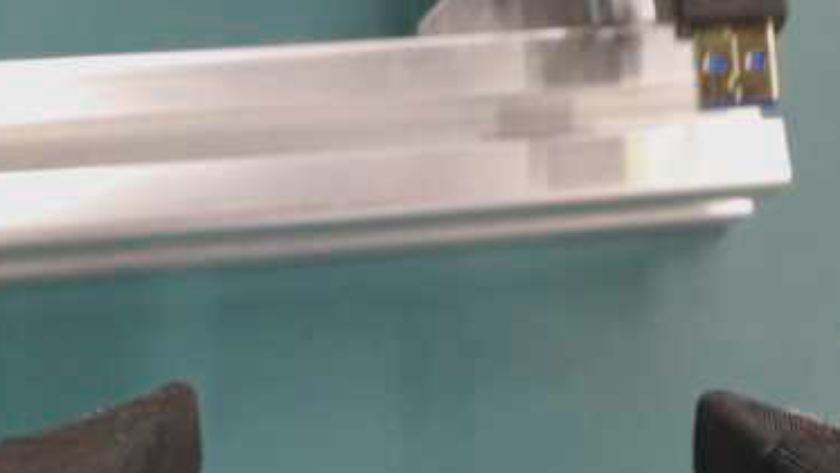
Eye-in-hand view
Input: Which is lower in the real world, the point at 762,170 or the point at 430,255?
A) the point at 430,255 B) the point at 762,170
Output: A
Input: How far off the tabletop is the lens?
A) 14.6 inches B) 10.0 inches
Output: B
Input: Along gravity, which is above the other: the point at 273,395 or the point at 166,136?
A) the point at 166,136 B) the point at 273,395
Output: A
